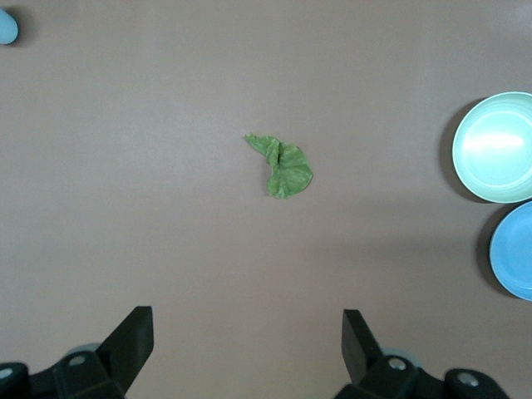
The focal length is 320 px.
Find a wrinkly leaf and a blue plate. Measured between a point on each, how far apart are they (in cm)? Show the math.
Wrinkly leaf: pixel (291, 178), depth: about 61.9 cm
Blue plate: pixel (510, 248), depth: about 60.7 cm
Gap in the image plane: about 43.8 cm
Depth gap = 61.9 - 60.7 = 1.2 cm
Straight-line distance = sqrt(gap in the image plane^2 + depth gap^2) = sqrt(43.8^2 + 1.2^2) = 43.8 cm
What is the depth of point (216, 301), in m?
0.664
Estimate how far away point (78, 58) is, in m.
0.629
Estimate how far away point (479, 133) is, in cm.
59.2
